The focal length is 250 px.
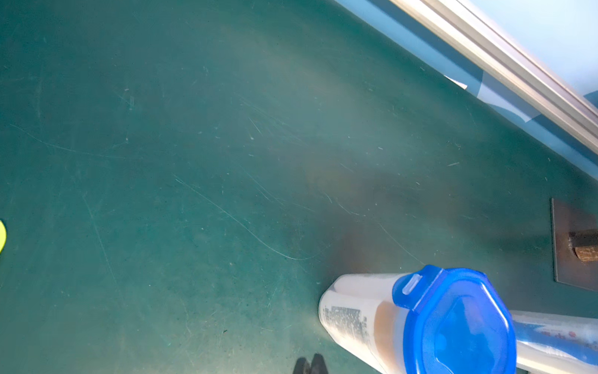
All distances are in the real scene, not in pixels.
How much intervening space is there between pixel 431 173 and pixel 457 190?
0.05 meters

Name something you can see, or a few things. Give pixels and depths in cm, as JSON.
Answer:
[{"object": "toiletry kits", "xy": [343, 320], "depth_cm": 20.4}]

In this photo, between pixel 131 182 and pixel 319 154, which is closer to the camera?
pixel 131 182

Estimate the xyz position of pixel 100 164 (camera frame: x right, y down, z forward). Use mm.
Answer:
(-170, -17, 226)

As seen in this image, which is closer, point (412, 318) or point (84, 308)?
point (412, 318)

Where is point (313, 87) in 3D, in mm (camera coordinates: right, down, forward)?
(18, -109, 314)

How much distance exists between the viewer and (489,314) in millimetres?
144

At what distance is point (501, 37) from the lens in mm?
326

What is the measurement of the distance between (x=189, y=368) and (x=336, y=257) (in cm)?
17.0

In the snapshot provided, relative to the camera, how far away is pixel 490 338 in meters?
0.14

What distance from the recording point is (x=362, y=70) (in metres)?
0.34

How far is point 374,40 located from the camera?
365 millimetres

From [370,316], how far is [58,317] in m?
0.24

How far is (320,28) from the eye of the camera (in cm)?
33.8

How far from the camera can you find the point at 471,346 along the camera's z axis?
0.450 ft

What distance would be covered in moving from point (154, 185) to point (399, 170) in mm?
281

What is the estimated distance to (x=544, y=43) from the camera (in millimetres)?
341

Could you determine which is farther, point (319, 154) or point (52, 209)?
point (319, 154)
